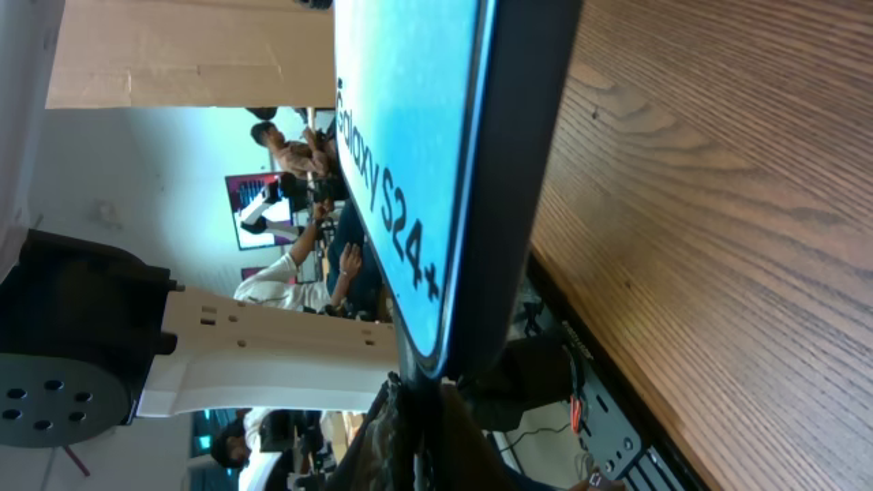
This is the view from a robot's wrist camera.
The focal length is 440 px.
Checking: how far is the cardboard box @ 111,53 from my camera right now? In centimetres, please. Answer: 67.9 centimeters
